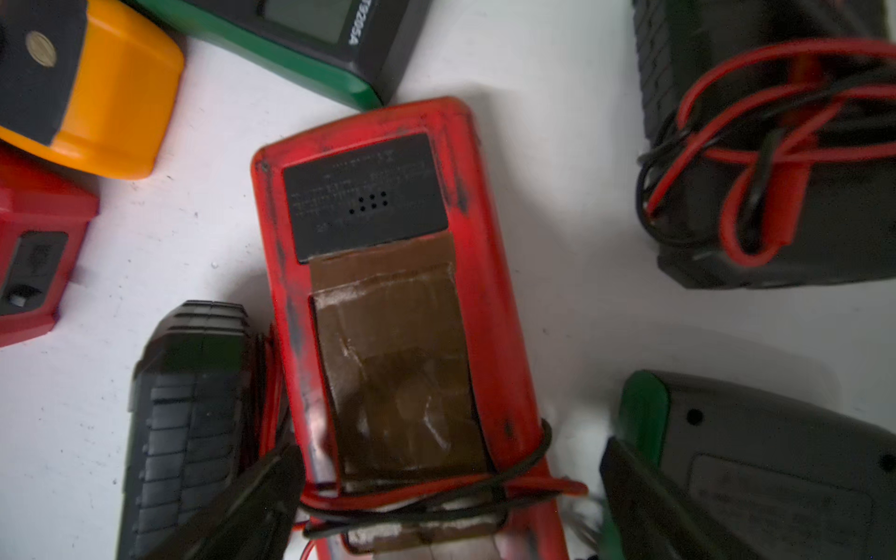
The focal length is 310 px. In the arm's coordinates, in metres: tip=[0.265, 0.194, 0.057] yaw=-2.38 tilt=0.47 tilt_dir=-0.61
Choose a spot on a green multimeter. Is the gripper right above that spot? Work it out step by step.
Green multimeter: pixel (337, 45)
Spot straight below the gripper: (452, 447)
Offset right in the image ≈ -0.046 m
Offset up in the image ≈ 0.130 m
Image right, in the arm's axes = (cos(yaw), sin(yaw)) = (cos(-2.38), sin(-2.38)) = (-0.724, -0.690)
Image up, in the arm's axes = (-sin(yaw), cos(yaw)) = (0.690, -0.724)
Move = offset right × image right + offset up × image up = -0.046 × (-0.724, -0.690) + 0.130 × (0.690, -0.724) = (0.123, -0.062) m
Target = tip + move = (0.265, 0.194) + (0.123, -0.062) = (0.388, 0.132) m
Length of the move = √(0.123² + (-0.062)²) = 0.138 m
Lined up (within 0.02 m)? 0.138 ≥ 0.02, so no
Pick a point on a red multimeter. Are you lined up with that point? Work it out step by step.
Red multimeter: pixel (374, 183)
Spot straight below the gripper: (452, 447)
Offset right in the image ≈ -0.028 m
Offset up in the image ≈ 0.081 m
Image right, in the arm's axes = (cos(yaw), sin(yaw)) = (cos(-2.38), sin(-2.38)) = (-0.724, -0.690)
Image up, in the arm's axes = (-sin(yaw), cos(yaw)) = (0.690, -0.724)
Move = offset right × image right + offset up × image up = -0.028 × (-0.724, -0.690) + 0.081 × (0.690, -0.724) = (0.076, -0.039) m
Target = tip + move = (0.265, 0.194) + (0.076, -0.039) = (0.341, 0.155) m
Length of the move = √(0.076² + (-0.039)²) = 0.085 m
Lined up (within 0.02 m)? 0.085 ≥ 0.02, so no
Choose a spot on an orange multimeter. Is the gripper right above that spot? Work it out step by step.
Orange multimeter: pixel (91, 66)
Spot straight below the gripper: (452, 447)
Offset right in the image ≈ -0.144 m
Offset up in the image ≈ 0.126 m
Image right, in the arm's axes = (cos(yaw), sin(yaw)) = (cos(-2.38), sin(-2.38)) = (-0.724, -0.690)
Image up, in the arm's axes = (-sin(yaw), cos(yaw)) = (0.690, -0.724)
Move = offset right × image right + offset up × image up = -0.144 × (-0.724, -0.690) + 0.126 × (0.690, -0.724) = (0.191, 0.008) m
Target = tip + move = (0.265, 0.194) + (0.191, 0.008) = (0.456, 0.202) m
Length of the move = √(0.191² + 0.008²) = 0.191 m
Lined up (within 0.02 m)? 0.191 ≥ 0.02, so no
